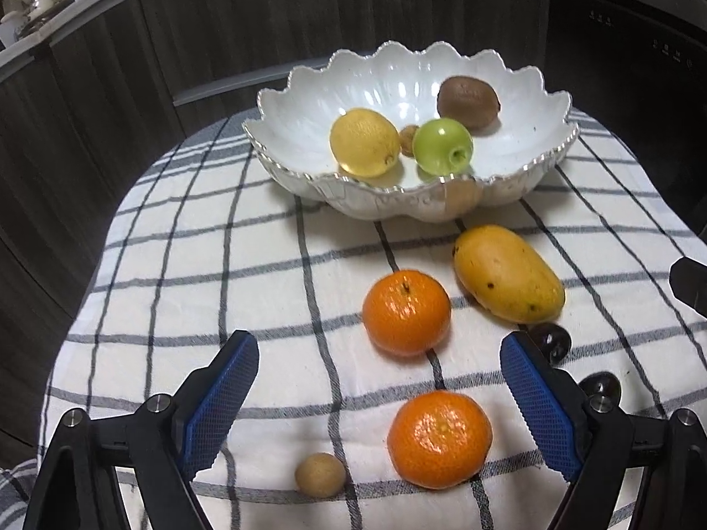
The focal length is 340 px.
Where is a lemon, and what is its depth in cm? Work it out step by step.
Location: (365, 144)
Edges: (337, 161), (393, 125)
Size in pixels = sqrt((393 - 337)^2 + (161 - 125)^2) = 67 px
True size: about 5.2 cm
Depth = focal length * true size / size in pixels = 340 * 5.2 / 67 = 26.4 cm
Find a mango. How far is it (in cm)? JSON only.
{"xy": [498, 266], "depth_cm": 17.8}
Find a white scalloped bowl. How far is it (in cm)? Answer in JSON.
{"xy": [396, 82], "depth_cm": 35.9}
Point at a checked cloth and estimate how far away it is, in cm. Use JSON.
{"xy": [212, 251], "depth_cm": 24.4}
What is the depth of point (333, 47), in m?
0.696
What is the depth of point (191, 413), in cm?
6.3
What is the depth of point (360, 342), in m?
0.188
